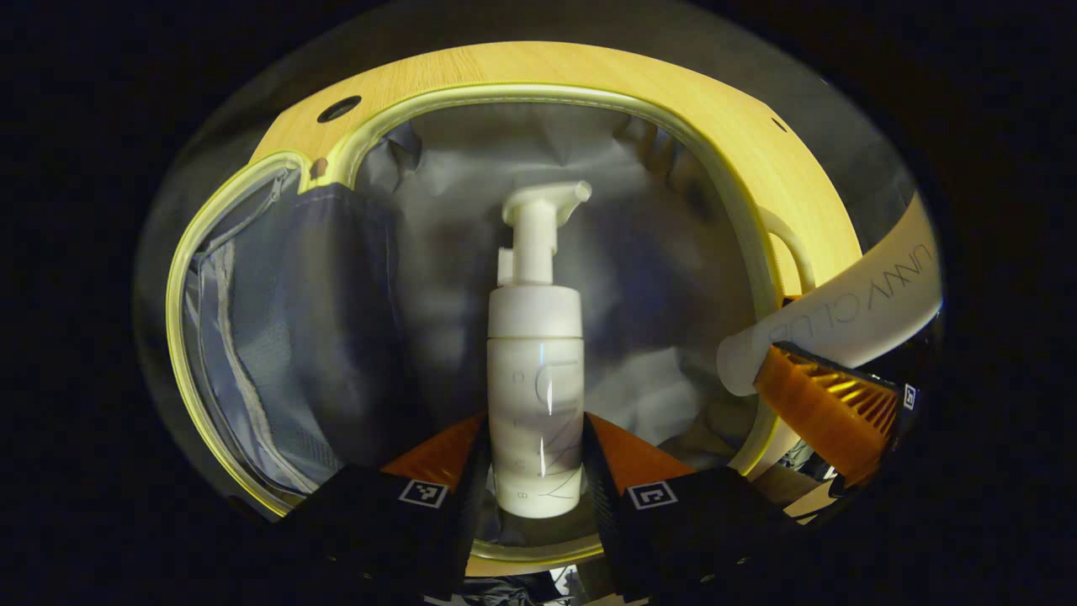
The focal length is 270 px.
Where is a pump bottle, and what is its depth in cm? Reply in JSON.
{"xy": [535, 370], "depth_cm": 9.7}
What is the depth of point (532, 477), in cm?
9.1
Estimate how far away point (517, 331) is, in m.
0.100
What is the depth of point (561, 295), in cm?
10.5
